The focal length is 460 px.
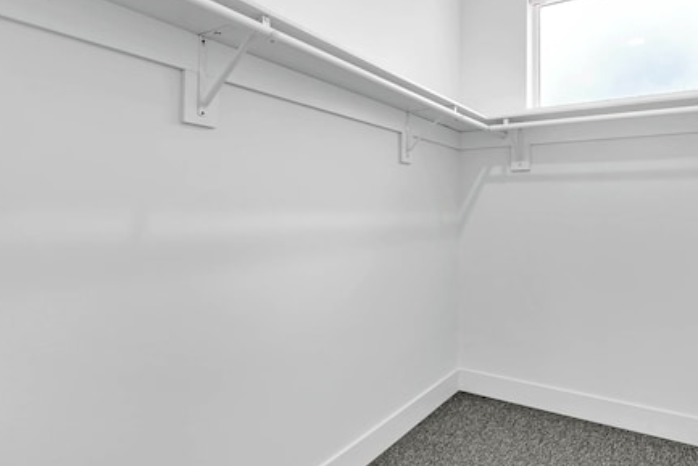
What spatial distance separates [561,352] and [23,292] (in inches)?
91.2

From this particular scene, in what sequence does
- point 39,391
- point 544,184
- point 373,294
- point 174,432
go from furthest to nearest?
1. point 544,184
2. point 373,294
3. point 174,432
4. point 39,391

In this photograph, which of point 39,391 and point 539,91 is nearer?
point 39,391

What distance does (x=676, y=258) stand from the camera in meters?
2.07

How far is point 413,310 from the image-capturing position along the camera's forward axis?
230cm

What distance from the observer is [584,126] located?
2.24 metres

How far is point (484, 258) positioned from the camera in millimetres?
2623

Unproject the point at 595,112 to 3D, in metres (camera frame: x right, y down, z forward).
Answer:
(1.20, -0.59, 2.12)

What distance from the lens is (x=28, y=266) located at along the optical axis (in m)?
1.02

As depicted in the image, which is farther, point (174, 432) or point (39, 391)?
point (174, 432)

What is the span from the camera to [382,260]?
2.06 m

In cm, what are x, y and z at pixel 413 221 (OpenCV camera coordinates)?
(33, -6, 228)

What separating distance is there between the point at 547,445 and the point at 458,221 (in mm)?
1224

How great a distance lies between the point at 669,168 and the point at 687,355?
88cm

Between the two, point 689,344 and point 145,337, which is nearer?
point 145,337

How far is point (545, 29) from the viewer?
2456mm

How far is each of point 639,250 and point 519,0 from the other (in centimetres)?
149

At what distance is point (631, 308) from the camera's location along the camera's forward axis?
219 centimetres

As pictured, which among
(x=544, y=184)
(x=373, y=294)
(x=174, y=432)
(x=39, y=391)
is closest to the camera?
(x=39, y=391)

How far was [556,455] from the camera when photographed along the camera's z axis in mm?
1987

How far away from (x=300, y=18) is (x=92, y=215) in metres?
0.96

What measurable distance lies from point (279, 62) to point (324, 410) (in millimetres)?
1253

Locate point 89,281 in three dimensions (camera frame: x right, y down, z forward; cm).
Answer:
(-58, 11, 111)
